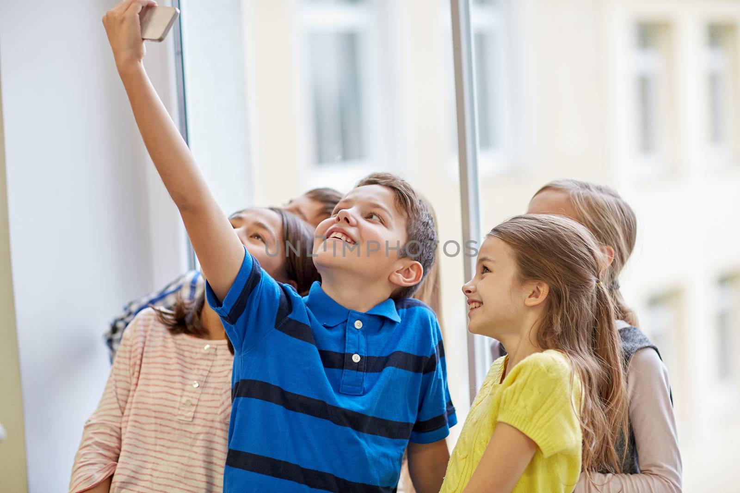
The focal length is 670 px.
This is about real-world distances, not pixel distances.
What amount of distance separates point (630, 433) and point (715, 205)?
5.21 m

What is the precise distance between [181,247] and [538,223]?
3.23ft

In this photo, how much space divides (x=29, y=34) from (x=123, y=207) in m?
0.42

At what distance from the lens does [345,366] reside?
962 millimetres

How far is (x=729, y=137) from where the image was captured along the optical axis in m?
5.80

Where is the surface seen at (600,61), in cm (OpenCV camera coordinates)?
(194, -156, 560)

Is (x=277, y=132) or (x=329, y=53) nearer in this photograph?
(x=277, y=132)

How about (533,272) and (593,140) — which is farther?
(593,140)

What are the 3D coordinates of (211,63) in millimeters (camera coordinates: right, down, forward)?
(-411, -475, 1728)

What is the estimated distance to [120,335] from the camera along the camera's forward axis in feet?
4.50

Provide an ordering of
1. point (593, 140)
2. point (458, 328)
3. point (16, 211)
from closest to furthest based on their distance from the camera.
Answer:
point (16, 211), point (458, 328), point (593, 140)

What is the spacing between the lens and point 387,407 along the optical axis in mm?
961

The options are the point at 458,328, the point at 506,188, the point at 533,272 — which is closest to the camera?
the point at 533,272

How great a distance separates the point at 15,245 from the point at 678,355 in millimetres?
5842

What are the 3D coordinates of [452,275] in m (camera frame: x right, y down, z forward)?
(0.47, 0.16, 3.78)

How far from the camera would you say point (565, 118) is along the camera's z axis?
17.0 feet

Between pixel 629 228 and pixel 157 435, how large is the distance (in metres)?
0.86

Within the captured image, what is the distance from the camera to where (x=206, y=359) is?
1160 mm

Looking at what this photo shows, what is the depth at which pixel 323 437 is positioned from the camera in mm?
932

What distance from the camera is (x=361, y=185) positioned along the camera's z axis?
1.09m

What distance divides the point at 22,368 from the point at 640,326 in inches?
44.1

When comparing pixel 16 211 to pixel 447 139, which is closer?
pixel 16 211

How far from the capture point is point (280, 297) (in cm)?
97
